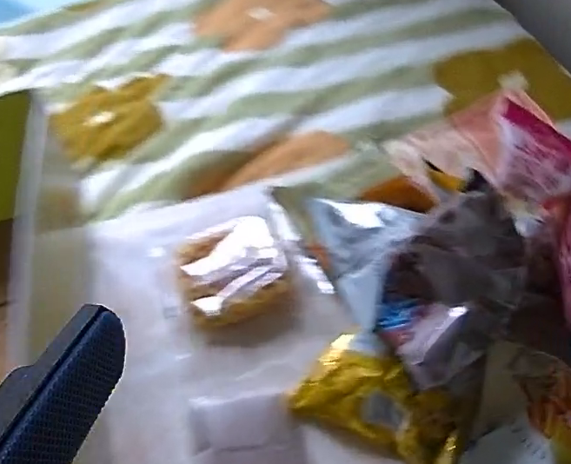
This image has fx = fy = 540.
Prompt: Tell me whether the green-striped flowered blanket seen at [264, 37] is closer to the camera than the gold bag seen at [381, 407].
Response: no

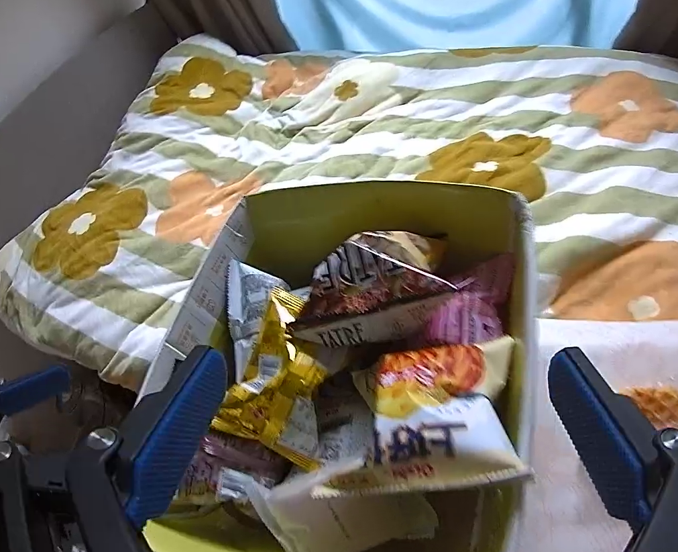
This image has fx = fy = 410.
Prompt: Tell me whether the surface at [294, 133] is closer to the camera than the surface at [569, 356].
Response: no

